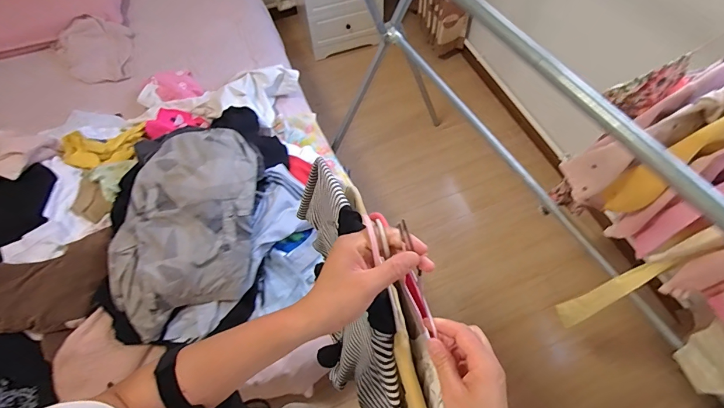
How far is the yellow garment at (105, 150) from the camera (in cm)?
116.0
